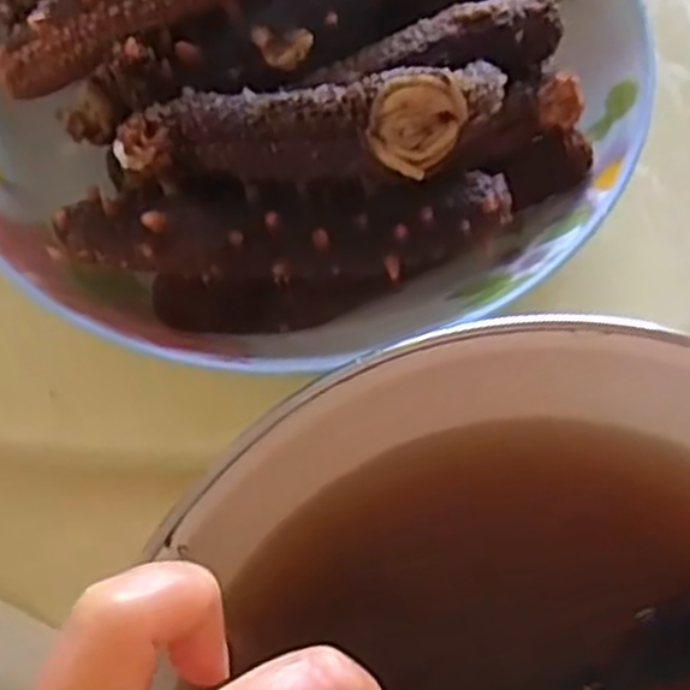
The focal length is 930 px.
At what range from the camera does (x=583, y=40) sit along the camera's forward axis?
271 millimetres

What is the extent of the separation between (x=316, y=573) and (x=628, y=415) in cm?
8.6

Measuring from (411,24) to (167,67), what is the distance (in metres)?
0.06

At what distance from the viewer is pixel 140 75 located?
216 millimetres

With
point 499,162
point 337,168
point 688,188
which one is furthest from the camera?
point 688,188

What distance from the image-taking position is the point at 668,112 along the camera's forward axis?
293mm

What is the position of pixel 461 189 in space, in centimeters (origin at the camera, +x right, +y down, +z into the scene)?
(2.8, -3.8, 22.5)

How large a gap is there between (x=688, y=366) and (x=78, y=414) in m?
0.16

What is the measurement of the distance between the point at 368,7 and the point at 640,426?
0.12 metres

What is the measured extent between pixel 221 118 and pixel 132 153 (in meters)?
0.02

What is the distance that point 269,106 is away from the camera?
0.695 feet

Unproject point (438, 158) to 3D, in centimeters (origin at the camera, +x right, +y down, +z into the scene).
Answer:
(2.2, -4.4, 22.0)

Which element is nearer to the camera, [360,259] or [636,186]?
[360,259]

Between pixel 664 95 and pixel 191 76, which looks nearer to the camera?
pixel 191 76

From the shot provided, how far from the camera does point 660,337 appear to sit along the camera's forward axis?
0.706ft

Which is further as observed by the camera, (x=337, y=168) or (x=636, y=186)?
(x=636, y=186)

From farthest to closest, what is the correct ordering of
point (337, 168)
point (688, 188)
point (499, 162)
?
point (688, 188), point (499, 162), point (337, 168)

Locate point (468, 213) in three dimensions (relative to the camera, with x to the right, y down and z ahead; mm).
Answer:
(29, -32, 224)

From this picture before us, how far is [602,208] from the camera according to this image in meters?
0.23

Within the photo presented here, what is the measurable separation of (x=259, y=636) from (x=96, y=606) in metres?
0.08

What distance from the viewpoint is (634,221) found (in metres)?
0.28

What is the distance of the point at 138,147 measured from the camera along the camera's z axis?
0.696 feet

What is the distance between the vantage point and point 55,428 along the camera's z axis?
0.26 metres
